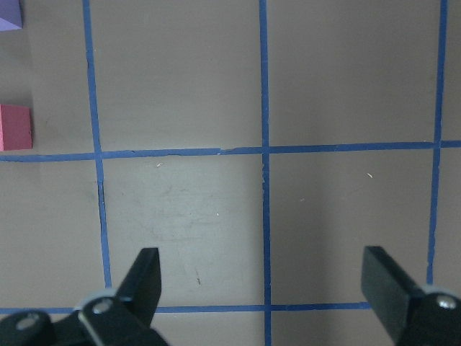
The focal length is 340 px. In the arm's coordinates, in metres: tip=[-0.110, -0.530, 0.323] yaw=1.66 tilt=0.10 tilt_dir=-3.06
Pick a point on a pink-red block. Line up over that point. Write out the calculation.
Pink-red block: at (15, 117)
Spot straight below the gripper: (249, 174)
Gap right in the picture ≈ -0.314 m
Gap up in the picture ≈ 0.087 m
Picture right, in the arm's axes = (cos(yaw), sin(yaw)) = (cos(1.66), sin(1.66)) = (-0.089, 0.996)
Picture up, in the arm's axes = (-sin(yaw), cos(yaw)) = (-0.996, -0.089)
Move = gap right · picture right + gap up · picture up = -0.314 · (-0.089, 0.996) + 0.087 · (-0.996, -0.089) = (-0.059, -0.320) m
New position = tip + move = (-0.110, -0.530) + (-0.059, -0.320) = (-0.169, -0.850) m
Length of the move = √((-0.059)² + (-0.320)²) = 0.325 m
Lined up already (within 0.02 m)? 0.325 ≥ 0.02, so no
